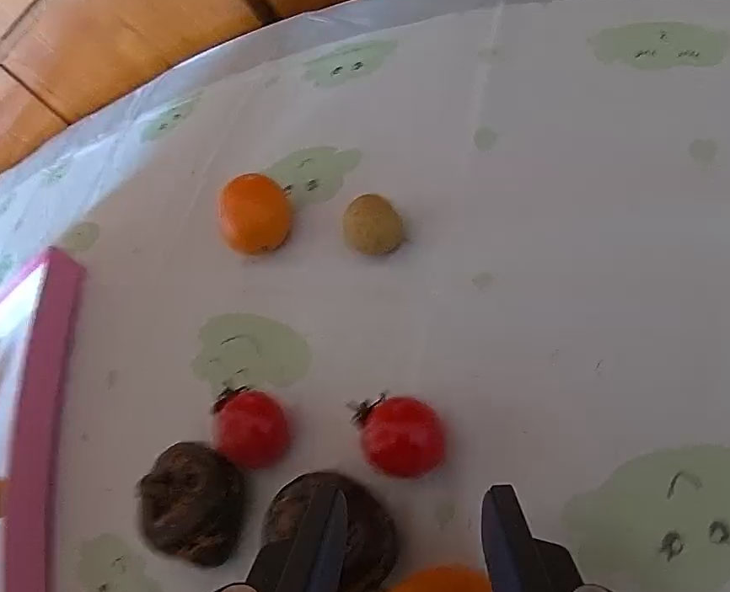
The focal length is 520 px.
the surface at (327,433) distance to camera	0.182 m
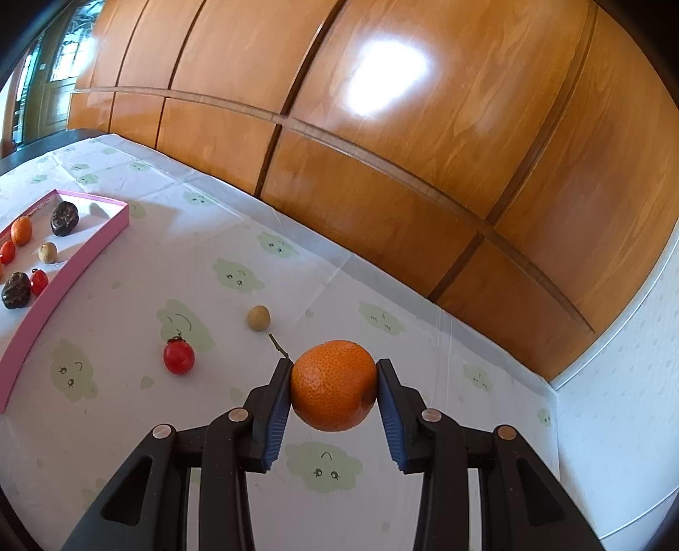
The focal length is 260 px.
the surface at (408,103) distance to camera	0.301 m
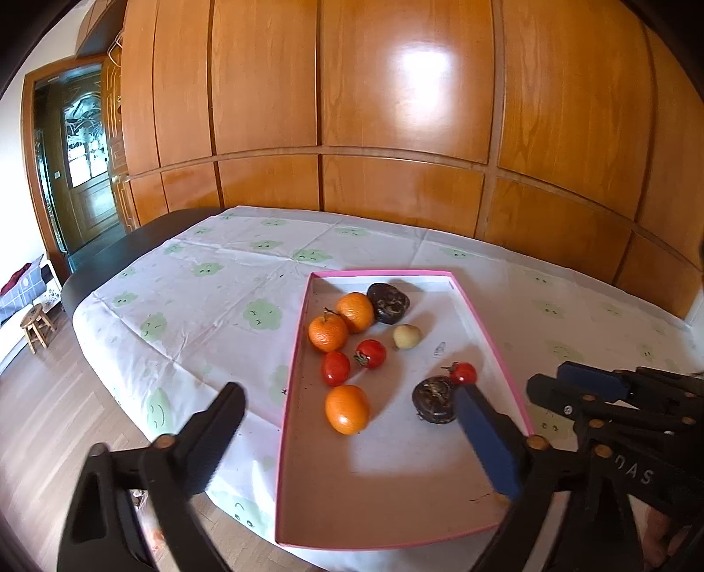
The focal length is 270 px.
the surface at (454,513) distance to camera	0.142 m
